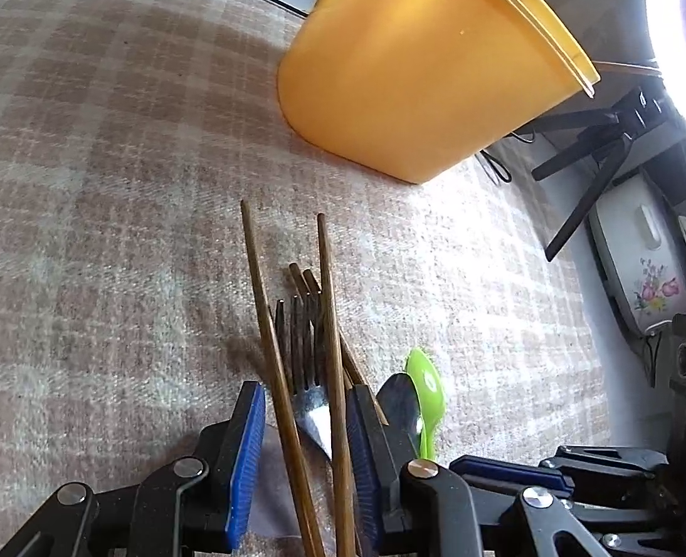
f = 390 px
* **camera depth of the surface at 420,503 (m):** 0.069
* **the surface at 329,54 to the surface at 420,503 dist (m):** 0.179
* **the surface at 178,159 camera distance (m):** 0.151
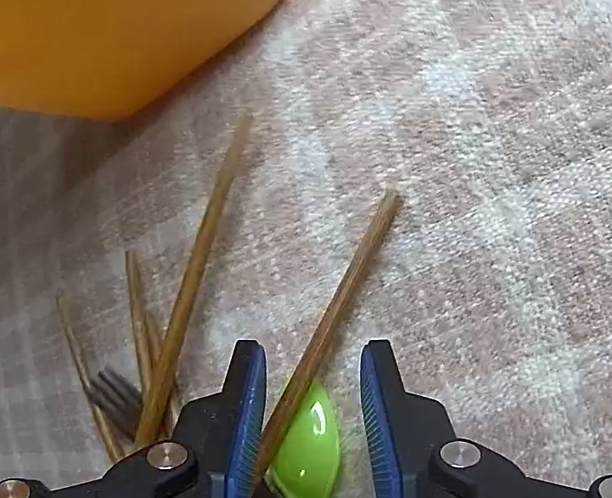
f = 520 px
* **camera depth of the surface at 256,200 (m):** 0.160
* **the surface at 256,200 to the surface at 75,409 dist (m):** 0.139
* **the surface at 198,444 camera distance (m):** 0.087
